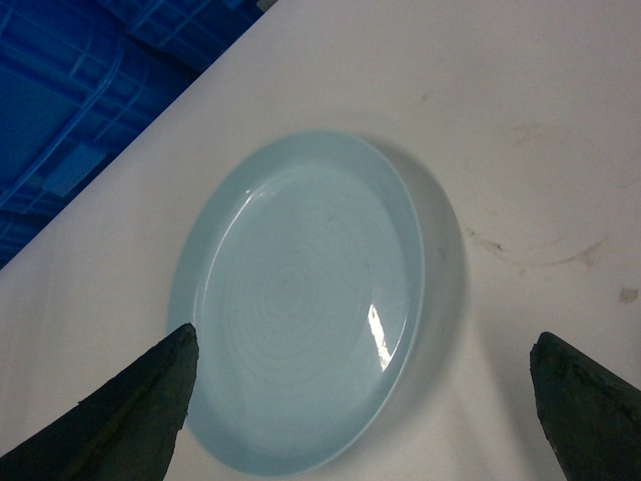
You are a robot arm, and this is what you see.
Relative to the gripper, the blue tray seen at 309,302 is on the left.
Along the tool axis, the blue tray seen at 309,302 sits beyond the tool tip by 10.2cm.
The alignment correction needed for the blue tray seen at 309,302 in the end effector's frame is 1.9cm to the left and 6.6cm down.
